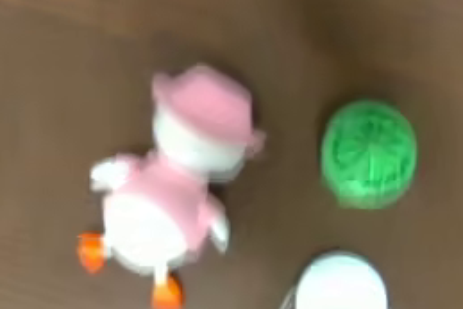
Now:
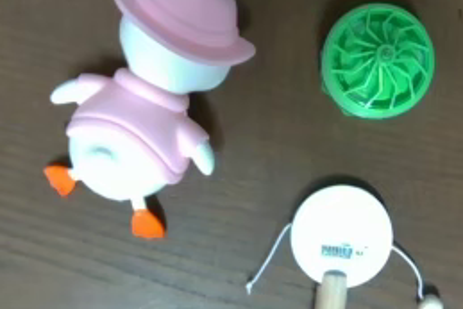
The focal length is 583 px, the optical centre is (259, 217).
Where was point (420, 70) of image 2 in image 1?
[407, 155]
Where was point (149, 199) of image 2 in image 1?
[167, 273]
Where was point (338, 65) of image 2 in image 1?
[336, 151]
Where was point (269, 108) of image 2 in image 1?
[275, 194]
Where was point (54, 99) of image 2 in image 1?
[93, 175]
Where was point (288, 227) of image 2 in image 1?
[293, 292]
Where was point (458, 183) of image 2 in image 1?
[443, 260]
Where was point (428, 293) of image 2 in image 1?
out of view
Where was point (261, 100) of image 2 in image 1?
[268, 188]
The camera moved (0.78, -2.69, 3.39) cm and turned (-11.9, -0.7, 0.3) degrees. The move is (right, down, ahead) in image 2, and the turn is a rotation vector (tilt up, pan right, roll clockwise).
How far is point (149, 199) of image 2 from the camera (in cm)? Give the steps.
In image 1: (167, 273)
Lens distortion: small
With the camera's turn undone = (167, 273) rotated by (11.9, 0.7, -0.3) degrees = (174, 152)
Parallax in y = 152 - 199 = -47 px
Pixels from centre = 152 - 217 = -65 px
Depth = (focal length * move down - pixels from centre * move ahead) / parallax = (583 * (-2.69) - (-65) * 3.39) / (-47) = (-1568.27 - (-220.35)) / (-47) = -1347.92 / (-47) = 28.7 cm
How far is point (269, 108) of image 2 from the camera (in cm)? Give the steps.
In image 1: (275, 194)
Lens distortion: small
With the camera's turn undone = (275, 194) rotated by (11.9, 0.7, -0.3) degrees = (282, 70)
Parallax in y = 70 - 108 = -38 px
Pixels from centre = 70 - 217 = -147 px
Depth = (focal length * move down - pixels from centre * move ahead) / parallax = (583 * (-2.69) - (-147) * 3.39) / (-38) = (-1568.27 - (-498.33)) / (-38) = -1069.94 / (-38) = 28.2 cm
